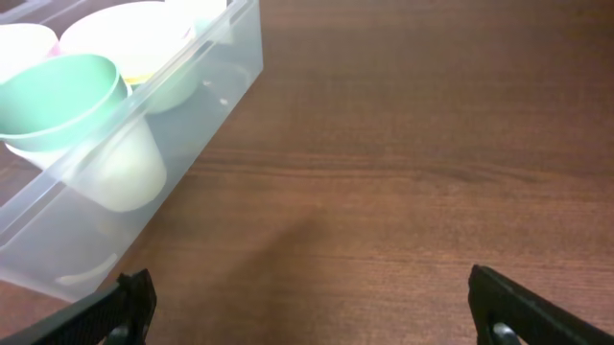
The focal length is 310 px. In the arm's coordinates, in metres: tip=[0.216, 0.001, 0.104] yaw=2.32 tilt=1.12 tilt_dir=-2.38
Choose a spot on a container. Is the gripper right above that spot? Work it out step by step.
Container: at (67, 238)
Where the gripper would land: below the picture
Gap right in the picture ~ -0.139 m
Gap up in the picture ~ 0.050 m
Picture right, in the arm's axes = (cos(yaw), sin(yaw)) = (cos(2.32), sin(2.32)) = (-0.681, 0.732)
Picture up, in the arm's axes = (-sin(yaw), cos(yaw)) = (-0.732, -0.681)
Move = gap right * picture right + gap up * picture up = -0.139 * (-0.681, 0.732) + 0.050 * (-0.732, -0.681) = (0.058, -0.136) m
Target = tip + move = (0.216, 0.001) + (0.058, -0.136) = (0.274, -0.135) m
Length of the move = sqrt(0.058**2 + (-0.136)**2) = 0.148 m
Lined up (within 0.02 m)? 0.148 >= 0.02, so no
